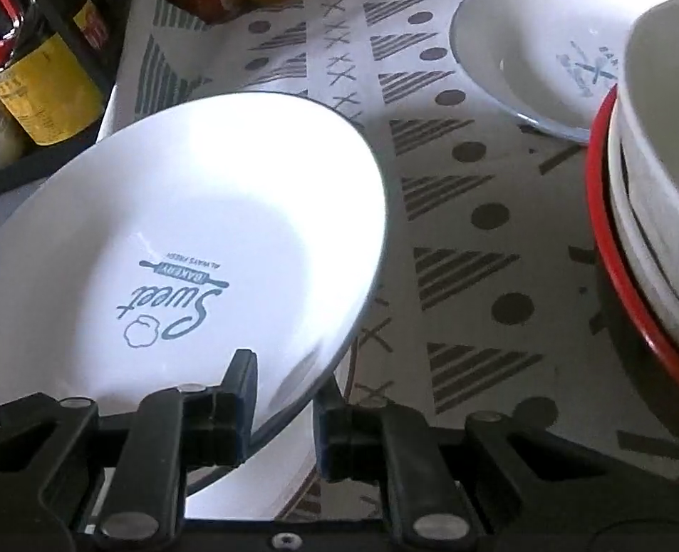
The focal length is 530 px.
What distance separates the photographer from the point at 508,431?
8.2cm

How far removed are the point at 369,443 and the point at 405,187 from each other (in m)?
0.190

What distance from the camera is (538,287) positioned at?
0.220 metres

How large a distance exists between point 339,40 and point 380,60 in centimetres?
4.6

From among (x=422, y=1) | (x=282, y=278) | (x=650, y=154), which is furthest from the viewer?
(x=422, y=1)

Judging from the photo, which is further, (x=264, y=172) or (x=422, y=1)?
(x=422, y=1)

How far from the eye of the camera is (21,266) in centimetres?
20.9

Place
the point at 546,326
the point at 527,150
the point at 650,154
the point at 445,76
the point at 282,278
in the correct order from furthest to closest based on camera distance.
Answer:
the point at 445,76 → the point at 527,150 → the point at 546,326 → the point at 282,278 → the point at 650,154

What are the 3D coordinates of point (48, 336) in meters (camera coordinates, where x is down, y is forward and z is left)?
(0.027, 0.201, 0.123)

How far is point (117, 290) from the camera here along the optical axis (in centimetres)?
20.9

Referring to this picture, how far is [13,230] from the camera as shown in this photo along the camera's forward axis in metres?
0.211

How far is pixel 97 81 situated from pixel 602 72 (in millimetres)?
322

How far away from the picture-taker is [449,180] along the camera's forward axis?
0.262 metres

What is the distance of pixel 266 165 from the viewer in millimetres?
206

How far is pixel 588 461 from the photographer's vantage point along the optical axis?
0.072 meters

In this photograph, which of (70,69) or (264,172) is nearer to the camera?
(264,172)

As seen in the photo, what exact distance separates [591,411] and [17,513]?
0.640 ft

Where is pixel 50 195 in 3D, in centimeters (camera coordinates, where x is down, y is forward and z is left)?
(-3.7, 22.0, 13.4)

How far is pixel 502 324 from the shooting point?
0.217 m

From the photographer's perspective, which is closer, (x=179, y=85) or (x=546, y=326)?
(x=546, y=326)

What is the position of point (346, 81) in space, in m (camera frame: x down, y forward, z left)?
(-0.124, 0.326, -0.006)

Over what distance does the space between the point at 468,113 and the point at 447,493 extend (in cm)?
25.5

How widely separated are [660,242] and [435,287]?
0.127 m
